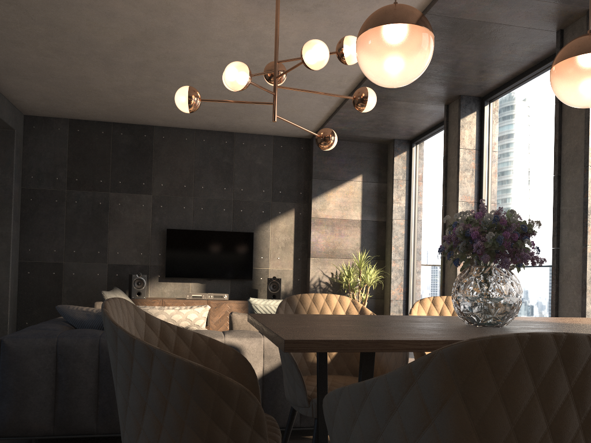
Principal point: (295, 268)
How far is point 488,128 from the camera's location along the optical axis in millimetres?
5705

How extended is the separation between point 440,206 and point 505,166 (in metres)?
1.46

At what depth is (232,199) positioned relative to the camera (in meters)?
7.65

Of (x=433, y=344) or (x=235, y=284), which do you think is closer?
(x=433, y=344)

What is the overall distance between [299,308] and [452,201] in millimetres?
4125

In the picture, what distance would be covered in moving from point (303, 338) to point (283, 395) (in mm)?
1671

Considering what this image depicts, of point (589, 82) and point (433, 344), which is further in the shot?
point (589, 82)

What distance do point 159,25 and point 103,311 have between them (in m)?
3.87

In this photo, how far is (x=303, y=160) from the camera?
310 inches

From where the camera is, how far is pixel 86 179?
723 cm

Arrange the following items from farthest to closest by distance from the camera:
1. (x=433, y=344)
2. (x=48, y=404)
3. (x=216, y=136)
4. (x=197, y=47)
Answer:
(x=216, y=136) → (x=197, y=47) → (x=48, y=404) → (x=433, y=344)

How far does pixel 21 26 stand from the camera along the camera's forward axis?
4.51 metres

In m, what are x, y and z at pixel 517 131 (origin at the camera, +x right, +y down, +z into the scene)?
(2.26, -1.39, 5.19)

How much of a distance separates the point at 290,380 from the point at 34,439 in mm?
1533

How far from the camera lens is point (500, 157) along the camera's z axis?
546 cm

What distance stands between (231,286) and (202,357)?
19.5ft

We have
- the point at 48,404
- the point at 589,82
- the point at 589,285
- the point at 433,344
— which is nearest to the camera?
the point at 433,344

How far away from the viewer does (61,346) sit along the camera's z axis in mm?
2562

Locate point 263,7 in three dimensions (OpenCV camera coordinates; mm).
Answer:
(-256, -2086, 4081)

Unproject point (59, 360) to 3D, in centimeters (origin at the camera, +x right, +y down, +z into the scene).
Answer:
(-118, 46, 255)

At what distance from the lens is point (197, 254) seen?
7.45 m

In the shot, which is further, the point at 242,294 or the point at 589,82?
the point at 242,294

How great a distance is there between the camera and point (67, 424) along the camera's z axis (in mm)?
2552
